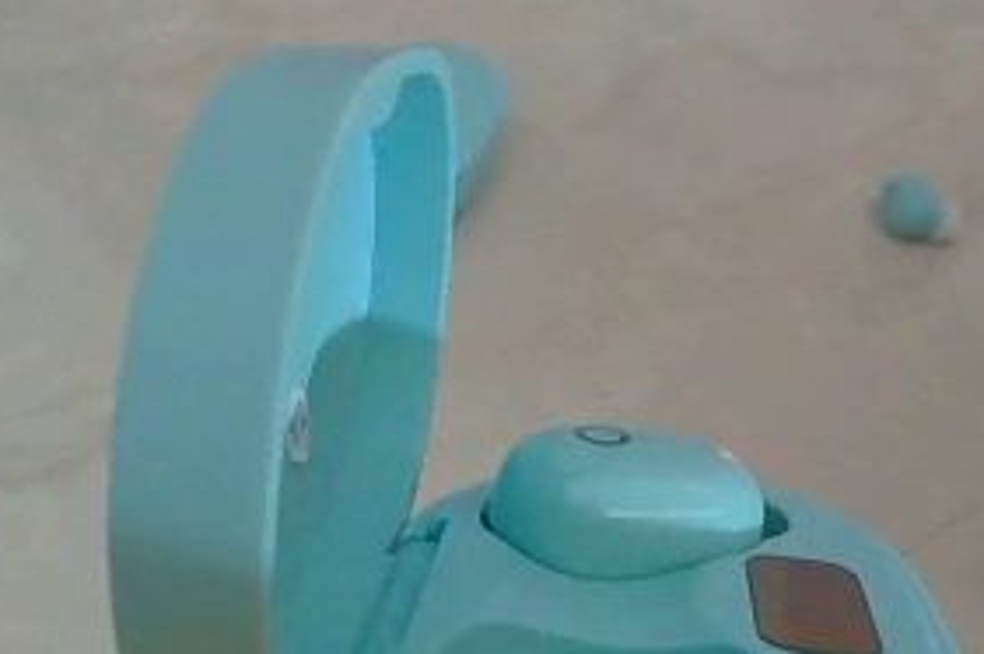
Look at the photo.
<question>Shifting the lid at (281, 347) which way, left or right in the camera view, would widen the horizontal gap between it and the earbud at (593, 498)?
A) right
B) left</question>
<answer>B</answer>
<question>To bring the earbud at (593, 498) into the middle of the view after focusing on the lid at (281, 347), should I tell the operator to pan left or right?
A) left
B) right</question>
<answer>B</answer>
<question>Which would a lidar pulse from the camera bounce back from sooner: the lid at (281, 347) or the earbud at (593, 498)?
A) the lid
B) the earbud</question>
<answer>A</answer>
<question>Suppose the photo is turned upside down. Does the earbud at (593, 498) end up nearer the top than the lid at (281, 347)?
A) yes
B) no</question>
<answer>A</answer>
